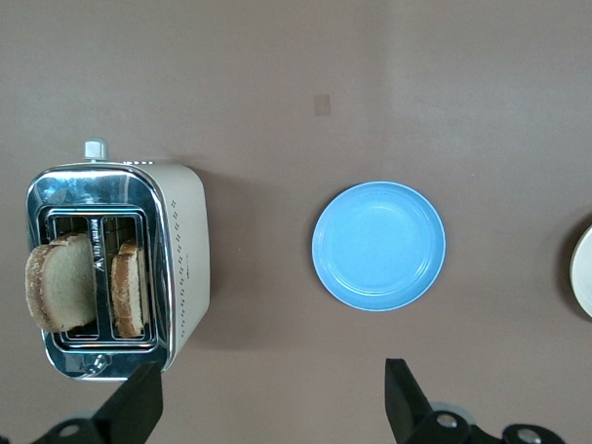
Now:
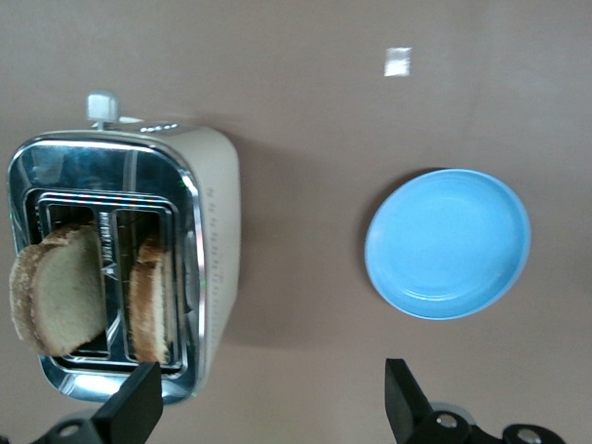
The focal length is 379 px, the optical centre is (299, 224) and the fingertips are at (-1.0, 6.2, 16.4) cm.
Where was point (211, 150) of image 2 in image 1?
[177, 176]
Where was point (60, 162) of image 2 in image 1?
[64, 185]
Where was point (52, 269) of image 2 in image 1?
[56, 262]
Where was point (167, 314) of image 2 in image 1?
[141, 296]
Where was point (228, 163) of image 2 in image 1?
[193, 188]
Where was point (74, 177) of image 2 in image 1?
[73, 195]
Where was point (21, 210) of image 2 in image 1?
[35, 222]
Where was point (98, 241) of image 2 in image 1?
[90, 242]
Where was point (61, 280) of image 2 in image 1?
[63, 271]
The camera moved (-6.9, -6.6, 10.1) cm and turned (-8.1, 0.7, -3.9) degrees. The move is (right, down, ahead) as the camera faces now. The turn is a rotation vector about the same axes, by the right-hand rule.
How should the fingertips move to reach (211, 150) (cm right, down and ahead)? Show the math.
In image 1: (177, 176)
Lens distortion: small
With the camera's turn undone = (177, 176) rotated by (8.1, -0.7, 3.9) degrees = (174, 111)
Disparity in y = 111 − 150 = -39 px
Pixels from centre = 111 − 224 = -113 px
Depth = (focal length × move down − pixels from centre × move ahead) ÷ disparity = (379 × (-6.6) − (-113) × 10.1) ÷ (-39) = (-2501.4 − (-1141.3)) ÷ (-39) = -1360.1 ÷ (-39) = 34.9 cm
Right of the camera = (x − centre x) × depth ÷ focal length = (211 − 299) × 34.9 ÷ 379 = -8.1 cm
Down from the camera = (y − centre y) × depth ÷ focal length = (150 − 224) × 34.9 ÷ 379 = -6.8 cm
From the fingertips = (right, down, depth) − fingertips = (-8.1, -6.8, 34.9) − (-1.0, 6.2, 16.4) = (-7.1, -13.0, 18.5) cm
Between the fingers? no
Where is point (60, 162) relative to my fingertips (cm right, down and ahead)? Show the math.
In image 1: (64, 185)
Lens distortion: small
With the camera's turn undone = (64, 185) rotated by (8.1, -0.7, 3.9) degrees = (56, 112)
Disparity in y = 112 − 162 = -50 px
Pixels from centre = 112 − 224 = -112 px
Depth = (focal length × move down − pixels from centre × move ahead) ÷ disparity = (379 × (-6.6) − (-112) × 10.1) ÷ (-50) = (-2501.4 − (-1131.2)) ÷ (-50) = -1370.2 ÷ (-50) = 27.4 cm
Right of the camera ≈ -17.5 cm
Down from the camera ≈ -4.6 cm
From the fingertips = (right, down, depth) − fingertips = (-17.5, -4.6, 27.4) − (-1.0, 6.2, 16.4) = (-16.5, -10.8, 11.0) cm
Between the fingers? no
